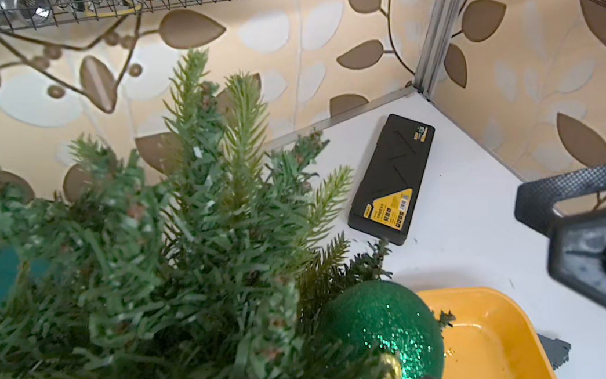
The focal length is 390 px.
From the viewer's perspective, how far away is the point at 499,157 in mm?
738

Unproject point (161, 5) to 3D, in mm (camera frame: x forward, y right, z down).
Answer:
(321, -113, -140)

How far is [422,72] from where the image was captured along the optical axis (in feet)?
2.587

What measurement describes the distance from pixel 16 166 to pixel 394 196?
1.626 feet

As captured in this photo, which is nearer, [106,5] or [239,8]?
[106,5]

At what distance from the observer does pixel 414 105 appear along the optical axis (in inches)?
29.77

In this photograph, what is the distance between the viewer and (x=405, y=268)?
1.728 ft

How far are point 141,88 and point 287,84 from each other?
22.5 centimetres

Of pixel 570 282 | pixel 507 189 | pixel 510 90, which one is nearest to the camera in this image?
pixel 570 282

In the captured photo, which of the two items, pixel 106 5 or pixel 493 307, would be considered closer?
pixel 106 5

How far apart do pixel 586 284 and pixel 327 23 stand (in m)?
0.578

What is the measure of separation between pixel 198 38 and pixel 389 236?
14.32 inches

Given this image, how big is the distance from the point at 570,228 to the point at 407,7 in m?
0.666

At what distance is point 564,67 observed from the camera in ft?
1.883

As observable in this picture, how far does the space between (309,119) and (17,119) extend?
1.387 ft

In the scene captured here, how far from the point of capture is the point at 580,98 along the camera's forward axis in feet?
1.874

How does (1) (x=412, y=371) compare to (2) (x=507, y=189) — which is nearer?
(1) (x=412, y=371)

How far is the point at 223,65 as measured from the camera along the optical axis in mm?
562

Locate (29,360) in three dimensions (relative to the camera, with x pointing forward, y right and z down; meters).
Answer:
(0.139, -0.090, 0.053)

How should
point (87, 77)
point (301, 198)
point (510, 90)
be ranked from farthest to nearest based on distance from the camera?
point (510, 90) > point (87, 77) > point (301, 198)

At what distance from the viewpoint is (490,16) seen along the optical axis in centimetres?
65.2

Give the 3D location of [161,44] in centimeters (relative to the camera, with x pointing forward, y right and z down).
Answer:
(50.0, -17.5, -17.1)

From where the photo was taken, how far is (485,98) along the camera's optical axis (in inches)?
28.33
